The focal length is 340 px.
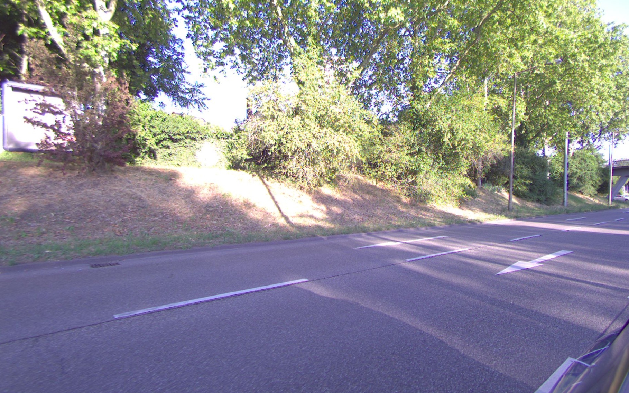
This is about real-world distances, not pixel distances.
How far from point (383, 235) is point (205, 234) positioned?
6.05m

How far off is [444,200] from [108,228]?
65.5ft

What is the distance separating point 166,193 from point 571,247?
43.5 feet

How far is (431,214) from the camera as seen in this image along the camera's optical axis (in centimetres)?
1901

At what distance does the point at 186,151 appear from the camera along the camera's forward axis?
19.6 meters

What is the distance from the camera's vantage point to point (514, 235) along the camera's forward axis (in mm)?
12763

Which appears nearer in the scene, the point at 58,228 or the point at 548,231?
the point at 58,228

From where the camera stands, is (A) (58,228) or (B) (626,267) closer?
(B) (626,267)

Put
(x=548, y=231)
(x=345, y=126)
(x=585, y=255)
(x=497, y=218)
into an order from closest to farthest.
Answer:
(x=585, y=255), (x=548, y=231), (x=345, y=126), (x=497, y=218)

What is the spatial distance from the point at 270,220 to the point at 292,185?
4.56 m

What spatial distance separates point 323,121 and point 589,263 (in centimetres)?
1228

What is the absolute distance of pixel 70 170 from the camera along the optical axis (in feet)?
39.5

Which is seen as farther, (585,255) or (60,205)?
(60,205)

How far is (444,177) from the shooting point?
22.7 m

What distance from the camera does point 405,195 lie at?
2127cm

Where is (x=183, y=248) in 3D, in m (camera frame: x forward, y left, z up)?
(8.35, 3.20, -1.22)

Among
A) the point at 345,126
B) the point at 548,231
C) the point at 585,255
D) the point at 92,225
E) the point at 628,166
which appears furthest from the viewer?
the point at 628,166

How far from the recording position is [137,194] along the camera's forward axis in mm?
11893

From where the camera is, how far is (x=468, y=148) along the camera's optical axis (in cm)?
2085

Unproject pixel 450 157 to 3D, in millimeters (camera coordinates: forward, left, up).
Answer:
(22418, -8856, 2442)

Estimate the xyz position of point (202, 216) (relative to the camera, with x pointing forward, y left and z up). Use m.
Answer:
(11.82, 3.87, -0.65)

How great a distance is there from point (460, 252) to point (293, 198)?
8.42 m

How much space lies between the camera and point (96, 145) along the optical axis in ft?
38.7
